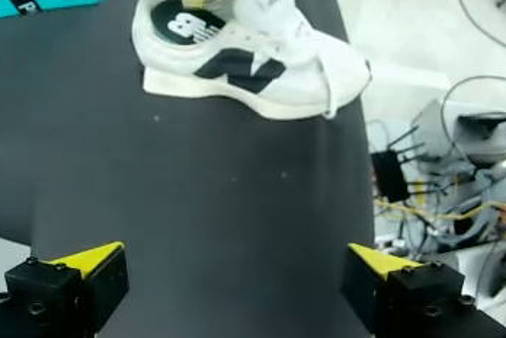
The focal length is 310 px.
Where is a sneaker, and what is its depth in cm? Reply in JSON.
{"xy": [247, 50], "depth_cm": 31.0}
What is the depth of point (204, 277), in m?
0.29
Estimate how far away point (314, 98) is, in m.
0.34
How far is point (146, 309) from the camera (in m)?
0.27
